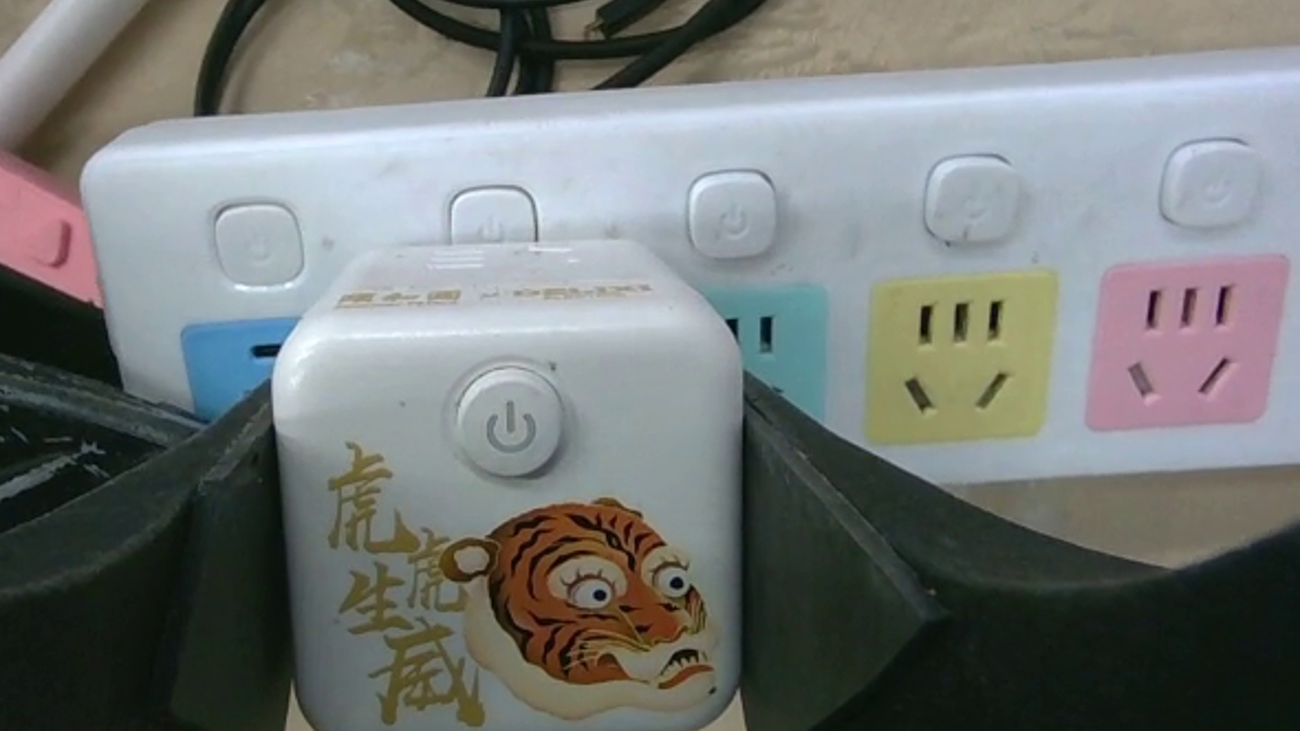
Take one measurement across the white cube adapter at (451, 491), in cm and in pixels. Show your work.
Real span ≈ 5.5 cm
Edges: (283, 491), (743, 491)
Span in the image = 743 - 283 = 460 px
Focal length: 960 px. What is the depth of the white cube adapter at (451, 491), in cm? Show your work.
Depth = focal length * real span / span in the image = 960 * 5.5 / 460 = 11.5 cm
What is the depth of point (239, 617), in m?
0.107
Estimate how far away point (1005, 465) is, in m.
0.176
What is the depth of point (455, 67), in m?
0.321
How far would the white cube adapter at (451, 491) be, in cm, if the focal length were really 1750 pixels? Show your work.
Depth = focal length * real span / span in the image = 1750 * 5.5 / 460 = 20.9 cm
